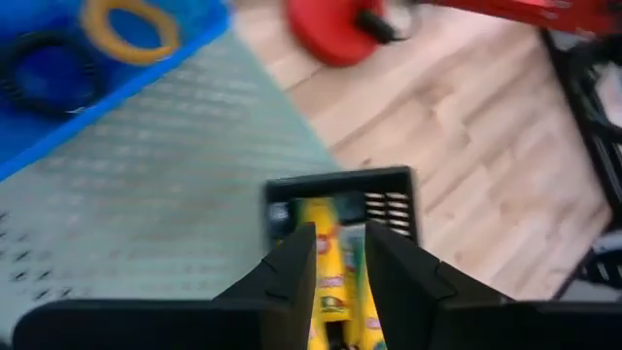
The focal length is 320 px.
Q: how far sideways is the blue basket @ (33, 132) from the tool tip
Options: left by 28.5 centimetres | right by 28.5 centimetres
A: left by 28.5 centimetres
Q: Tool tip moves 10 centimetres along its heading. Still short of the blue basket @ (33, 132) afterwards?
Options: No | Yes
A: Yes
